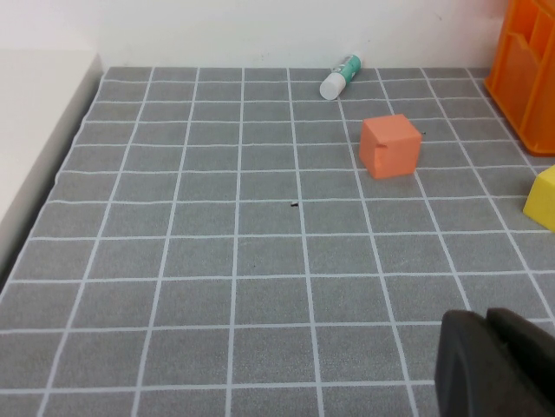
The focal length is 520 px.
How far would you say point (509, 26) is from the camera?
0.488 m

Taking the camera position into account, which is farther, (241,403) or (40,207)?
(40,207)

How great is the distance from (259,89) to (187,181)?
16.8cm

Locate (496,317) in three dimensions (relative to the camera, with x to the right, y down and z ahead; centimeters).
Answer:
(4.4, 2.0, 10.6)

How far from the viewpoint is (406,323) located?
1.053 ft

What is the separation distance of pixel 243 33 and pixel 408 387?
0.409 meters

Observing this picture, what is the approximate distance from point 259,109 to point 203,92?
0.220ft

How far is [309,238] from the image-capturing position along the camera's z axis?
377 mm

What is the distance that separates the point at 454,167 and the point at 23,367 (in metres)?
0.352

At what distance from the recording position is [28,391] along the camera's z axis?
11.26 inches

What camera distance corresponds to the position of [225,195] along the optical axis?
0.413 metres

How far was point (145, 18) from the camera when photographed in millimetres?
550

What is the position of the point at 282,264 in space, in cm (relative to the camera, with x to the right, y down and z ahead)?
(0.5, 3.4, 35.7)

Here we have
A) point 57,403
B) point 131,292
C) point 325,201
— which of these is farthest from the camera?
point 325,201

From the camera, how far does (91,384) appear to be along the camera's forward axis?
0.949ft

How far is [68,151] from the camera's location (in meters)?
0.470

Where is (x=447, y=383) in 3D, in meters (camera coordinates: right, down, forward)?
(0.035, 0.034, 0.105)

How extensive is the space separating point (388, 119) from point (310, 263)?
15.0 centimetres

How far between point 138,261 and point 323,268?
0.413 ft

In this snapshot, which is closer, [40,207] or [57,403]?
[57,403]

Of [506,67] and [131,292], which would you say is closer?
[131,292]

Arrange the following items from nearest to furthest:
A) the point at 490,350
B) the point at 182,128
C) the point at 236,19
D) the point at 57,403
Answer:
the point at 490,350
the point at 57,403
the point at 182,128
the point at 236,19

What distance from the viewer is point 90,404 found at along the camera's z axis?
0.281 m
